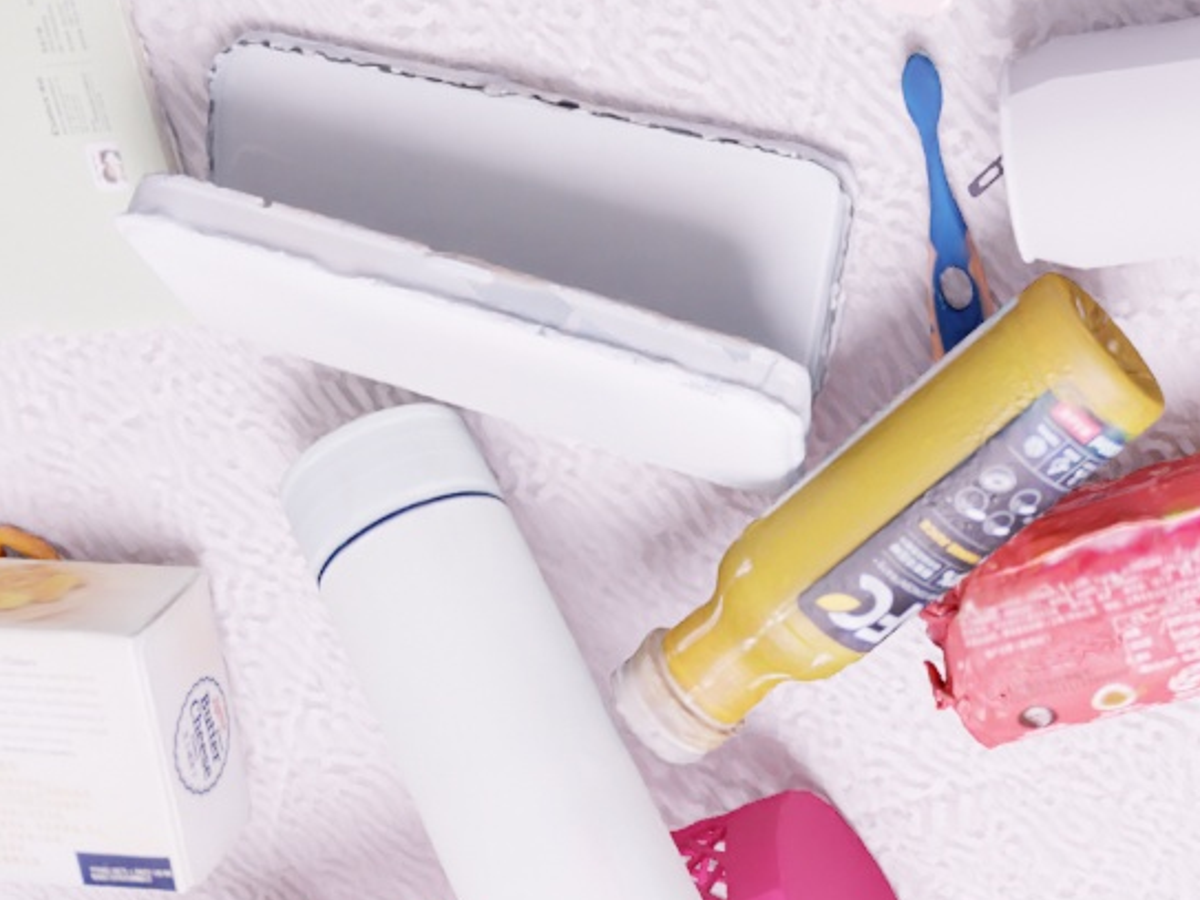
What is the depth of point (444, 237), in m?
0.567
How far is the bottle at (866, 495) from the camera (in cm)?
60.1
